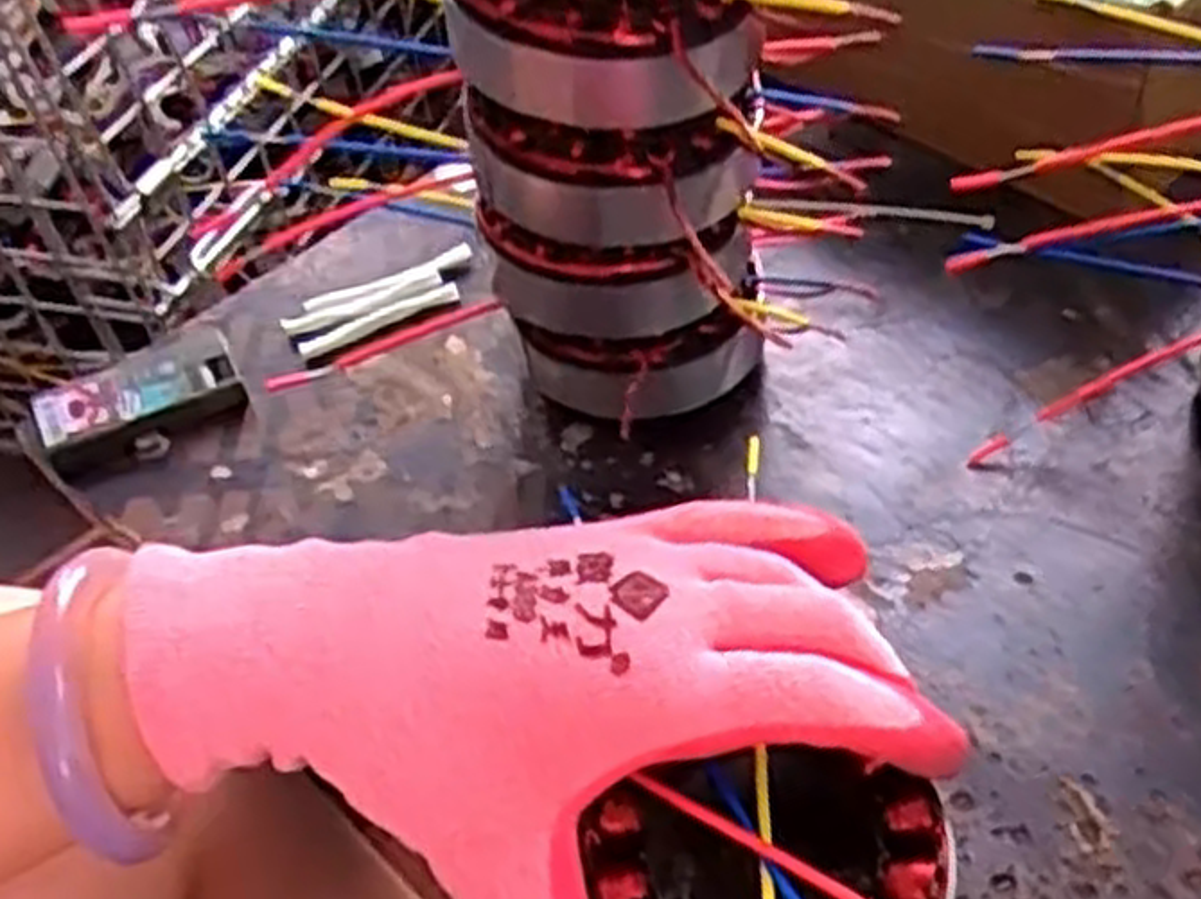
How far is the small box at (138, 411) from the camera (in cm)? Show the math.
Opposite edges: (34, 443), (235, 362)
Real span ≈ 7.6 cm
Span in the image = √((235 − 34)² + (443 − 362)²) = 217 px
Focal length ≈ 1300 px
Depth = focal length × real span ÷ span in the image = 1300 × 7.6 ÷ 217 = 45.5 cm
